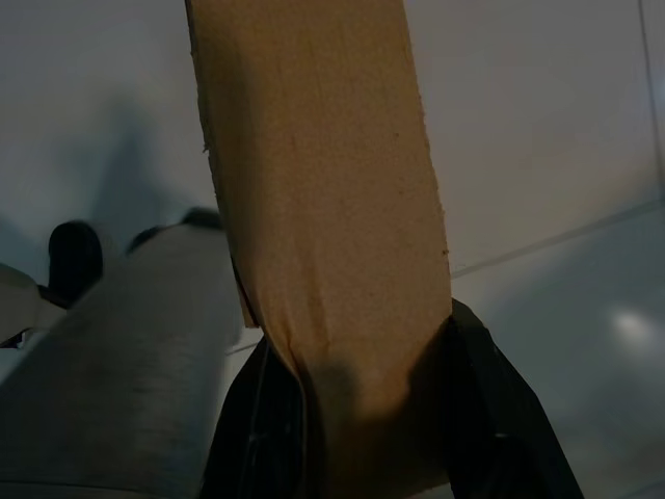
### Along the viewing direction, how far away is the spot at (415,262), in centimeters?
8.0 cm

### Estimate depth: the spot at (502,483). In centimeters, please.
6.4 cm

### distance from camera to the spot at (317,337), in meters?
0.075 m

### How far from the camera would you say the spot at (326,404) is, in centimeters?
7.6 cm

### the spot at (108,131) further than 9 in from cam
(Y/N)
Y

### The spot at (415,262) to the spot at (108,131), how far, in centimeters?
58.4 cm

